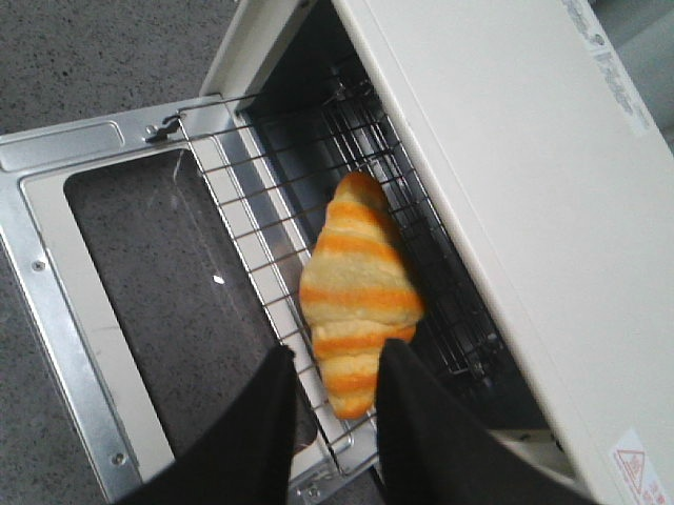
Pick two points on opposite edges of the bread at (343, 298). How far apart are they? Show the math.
Actual span ≈ 6.7 cm
Edges: (302, 311), (410, 278)
Span in pixels = √((410 - 302)² + (311 - 278)²) = 113 px
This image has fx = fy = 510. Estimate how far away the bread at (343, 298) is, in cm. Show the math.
Distance = focal length · actual span / span in pixels = 510 · 6.7 / 113 = 30.2 cm
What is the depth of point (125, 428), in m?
0.294
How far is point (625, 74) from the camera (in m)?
0.361
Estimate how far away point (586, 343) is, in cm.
25.2
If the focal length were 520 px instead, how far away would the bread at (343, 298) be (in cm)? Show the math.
Distance = focal length · actual span / span in pixels = 520 · 6.7 / 113 = 30.8 cm
